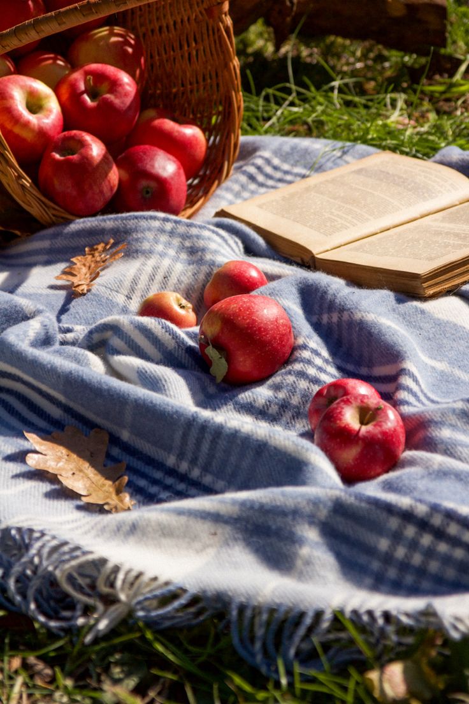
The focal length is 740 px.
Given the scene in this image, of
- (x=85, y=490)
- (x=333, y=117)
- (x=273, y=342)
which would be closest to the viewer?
(x=85, y=490)

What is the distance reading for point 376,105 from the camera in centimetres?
343

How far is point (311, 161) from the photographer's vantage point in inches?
113

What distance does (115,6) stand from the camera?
1.98m

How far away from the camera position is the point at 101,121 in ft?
7.95

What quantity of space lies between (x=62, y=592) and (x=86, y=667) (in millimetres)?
135

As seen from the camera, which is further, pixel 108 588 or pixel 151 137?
pixel 151 137

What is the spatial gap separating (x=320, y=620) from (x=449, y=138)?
2.57m

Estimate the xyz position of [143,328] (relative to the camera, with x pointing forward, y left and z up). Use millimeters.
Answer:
(1757, 217, 55)

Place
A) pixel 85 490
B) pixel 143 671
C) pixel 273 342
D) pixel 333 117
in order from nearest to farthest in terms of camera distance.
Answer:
pixel 143 671, pixel 85 490, pixel 273 342, pixel 333 117

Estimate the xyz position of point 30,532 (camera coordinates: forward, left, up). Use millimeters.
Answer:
(1317, 364, -321)

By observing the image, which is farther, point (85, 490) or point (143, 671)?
point (85, 490)

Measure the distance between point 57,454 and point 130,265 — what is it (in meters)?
0.77

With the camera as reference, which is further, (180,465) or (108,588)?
(180,465)

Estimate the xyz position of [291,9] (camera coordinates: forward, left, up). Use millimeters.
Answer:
(3568, -275, 1651)

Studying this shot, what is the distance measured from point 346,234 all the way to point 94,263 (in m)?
0.75

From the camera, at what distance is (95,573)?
1.27 m

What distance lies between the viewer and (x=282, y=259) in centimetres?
229

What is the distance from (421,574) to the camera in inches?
47.4

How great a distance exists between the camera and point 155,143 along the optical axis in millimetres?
2529

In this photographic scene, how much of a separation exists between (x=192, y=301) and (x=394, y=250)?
588 mm

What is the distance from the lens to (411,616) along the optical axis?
1.11 m

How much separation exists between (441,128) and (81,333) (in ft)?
6.98
